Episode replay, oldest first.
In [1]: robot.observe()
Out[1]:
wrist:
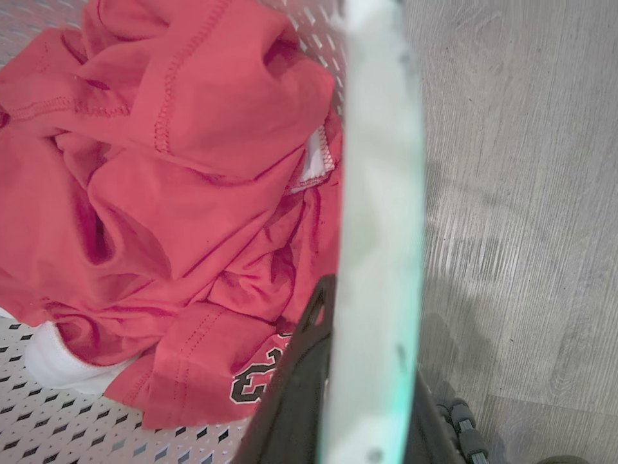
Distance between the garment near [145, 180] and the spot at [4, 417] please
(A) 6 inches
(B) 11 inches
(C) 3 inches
(A)
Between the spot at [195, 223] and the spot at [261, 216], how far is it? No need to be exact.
1 inch
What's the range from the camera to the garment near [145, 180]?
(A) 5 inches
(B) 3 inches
(A)
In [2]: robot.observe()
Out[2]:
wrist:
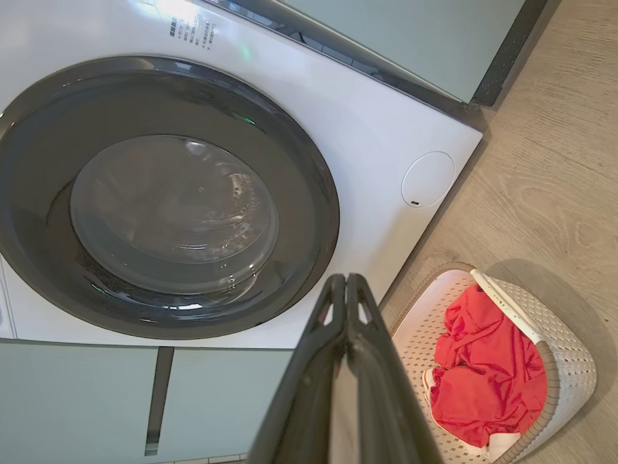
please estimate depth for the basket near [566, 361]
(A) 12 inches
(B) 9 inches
(A)
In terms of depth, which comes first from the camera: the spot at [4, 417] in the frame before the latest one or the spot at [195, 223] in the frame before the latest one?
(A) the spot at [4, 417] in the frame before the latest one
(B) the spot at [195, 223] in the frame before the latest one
(B)
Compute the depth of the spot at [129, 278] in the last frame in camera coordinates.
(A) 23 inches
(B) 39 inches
(A)
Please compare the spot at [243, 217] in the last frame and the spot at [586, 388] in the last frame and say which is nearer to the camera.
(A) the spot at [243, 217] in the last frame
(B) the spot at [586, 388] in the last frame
(B)
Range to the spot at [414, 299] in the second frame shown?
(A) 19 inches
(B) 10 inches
(A)
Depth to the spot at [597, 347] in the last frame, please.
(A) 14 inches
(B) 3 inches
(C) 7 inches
(A)
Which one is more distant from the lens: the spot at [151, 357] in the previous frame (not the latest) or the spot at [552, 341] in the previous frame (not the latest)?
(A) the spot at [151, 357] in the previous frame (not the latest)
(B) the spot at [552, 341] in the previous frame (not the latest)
(B)
